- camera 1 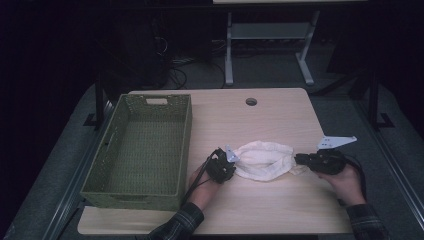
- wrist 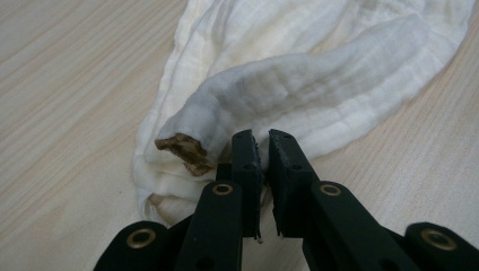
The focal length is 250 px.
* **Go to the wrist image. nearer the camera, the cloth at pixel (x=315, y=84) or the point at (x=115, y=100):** cloth at pixel (x=315, y=84)
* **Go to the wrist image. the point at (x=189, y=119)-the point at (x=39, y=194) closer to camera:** point at (x=189, y=119)
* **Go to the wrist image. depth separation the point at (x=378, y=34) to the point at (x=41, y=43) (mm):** 50
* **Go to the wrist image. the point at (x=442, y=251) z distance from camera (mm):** 52
